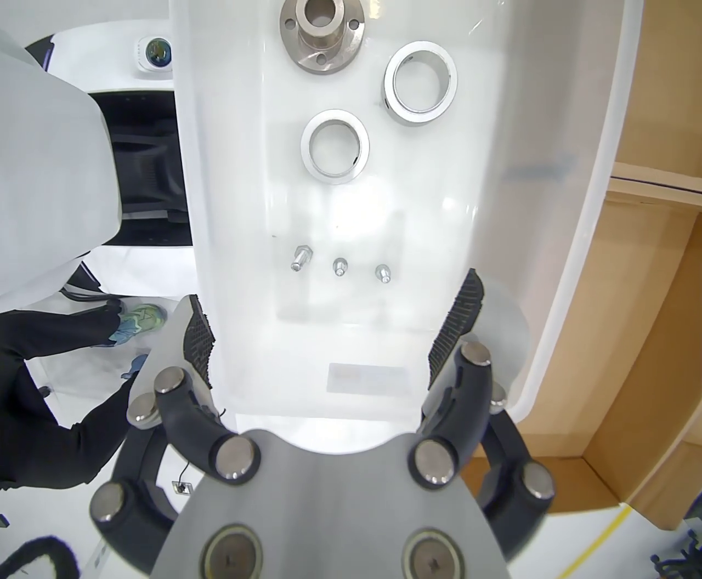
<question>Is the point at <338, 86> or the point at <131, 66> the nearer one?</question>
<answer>point at <338, 86></answer>
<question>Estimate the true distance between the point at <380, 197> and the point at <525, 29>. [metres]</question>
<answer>0.138</answer>
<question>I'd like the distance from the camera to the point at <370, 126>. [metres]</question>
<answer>0.191</answer>
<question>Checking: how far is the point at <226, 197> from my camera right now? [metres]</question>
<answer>0.150</answer>
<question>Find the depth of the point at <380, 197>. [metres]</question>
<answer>0.208</answer>
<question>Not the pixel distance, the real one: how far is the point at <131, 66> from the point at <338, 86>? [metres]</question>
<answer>0.498</answer>
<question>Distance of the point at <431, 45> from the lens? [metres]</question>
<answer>0.164</answer>
